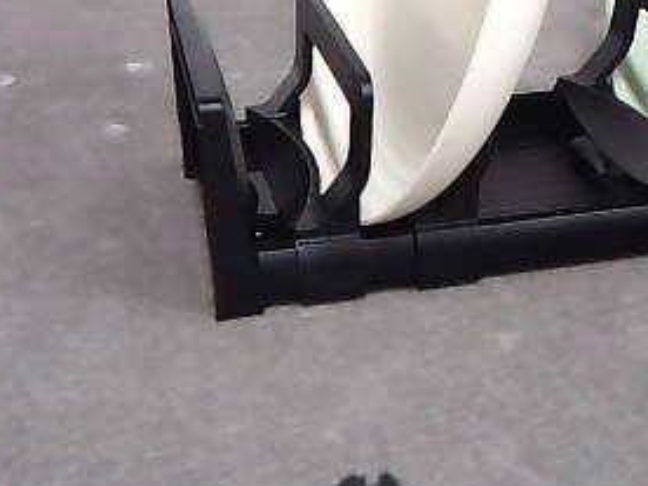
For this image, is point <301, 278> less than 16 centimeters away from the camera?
No.
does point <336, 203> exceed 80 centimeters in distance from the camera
No.
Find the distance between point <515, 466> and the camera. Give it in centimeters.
29.6 centimeters.
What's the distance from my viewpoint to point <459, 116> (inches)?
12.1 inches.
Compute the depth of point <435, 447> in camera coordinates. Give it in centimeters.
30.4 centimeters.
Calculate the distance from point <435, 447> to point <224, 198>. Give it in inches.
4.2 inches.
